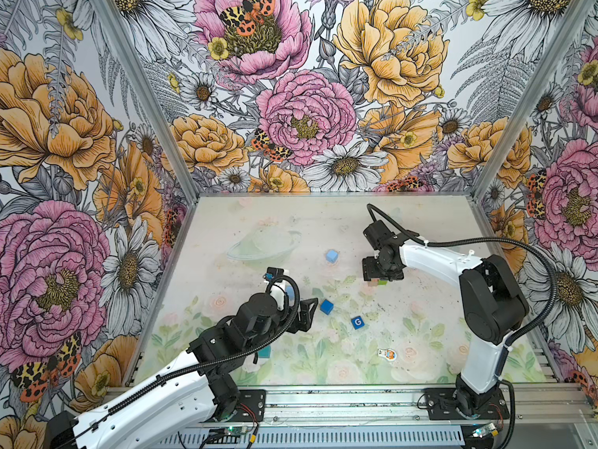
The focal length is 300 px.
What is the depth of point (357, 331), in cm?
87.9
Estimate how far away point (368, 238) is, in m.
0.812
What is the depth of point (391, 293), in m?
0.954
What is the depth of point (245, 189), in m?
1.268
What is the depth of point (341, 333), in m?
0.874
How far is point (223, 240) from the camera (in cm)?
109.1
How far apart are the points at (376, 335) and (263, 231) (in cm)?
54.5
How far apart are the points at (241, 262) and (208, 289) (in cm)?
13.4
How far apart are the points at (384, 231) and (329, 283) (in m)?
0.298
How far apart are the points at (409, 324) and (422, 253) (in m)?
0.363
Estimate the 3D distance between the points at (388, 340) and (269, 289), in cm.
42.1
